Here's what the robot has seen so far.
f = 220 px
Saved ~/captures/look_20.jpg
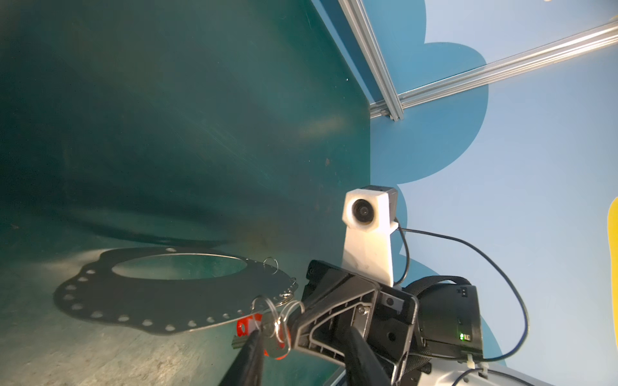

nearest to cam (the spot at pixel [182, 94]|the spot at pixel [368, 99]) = spot at pixel [182, 94]
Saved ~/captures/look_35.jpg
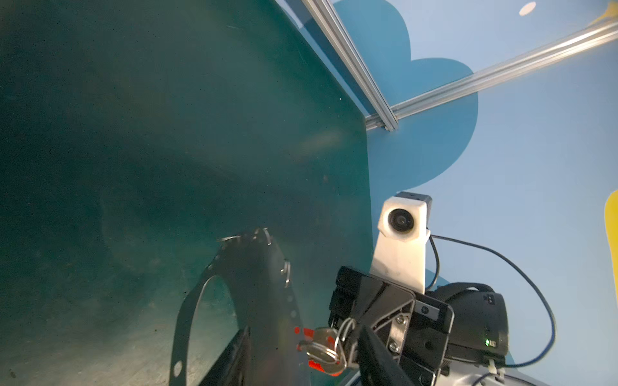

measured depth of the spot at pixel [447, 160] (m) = 0.64
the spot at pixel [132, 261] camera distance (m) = 0.20
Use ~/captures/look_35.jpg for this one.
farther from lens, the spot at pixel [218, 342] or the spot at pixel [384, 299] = spot at pixel [218, 342]
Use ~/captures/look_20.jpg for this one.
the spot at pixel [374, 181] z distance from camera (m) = 0.74
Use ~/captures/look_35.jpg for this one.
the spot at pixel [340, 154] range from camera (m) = 0.57
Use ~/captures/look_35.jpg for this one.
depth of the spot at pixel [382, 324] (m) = 0.16
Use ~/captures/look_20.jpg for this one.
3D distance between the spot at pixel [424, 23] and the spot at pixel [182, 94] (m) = 0.55
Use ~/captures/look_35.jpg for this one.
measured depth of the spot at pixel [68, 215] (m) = 0.17
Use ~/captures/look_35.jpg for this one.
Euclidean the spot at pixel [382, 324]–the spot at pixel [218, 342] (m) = 0.20
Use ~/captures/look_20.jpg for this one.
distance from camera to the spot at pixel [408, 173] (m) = 0.68
